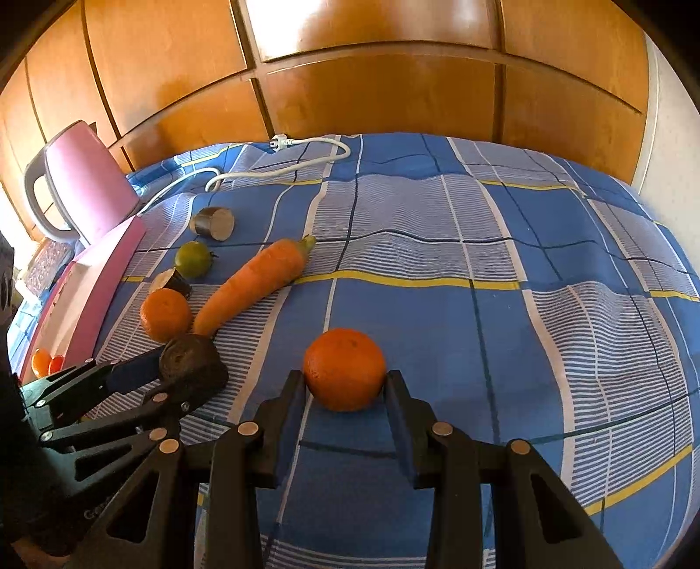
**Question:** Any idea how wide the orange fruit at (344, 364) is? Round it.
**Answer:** 4 centimetres.

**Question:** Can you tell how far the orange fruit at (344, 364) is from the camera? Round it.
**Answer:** 11 centimetres.

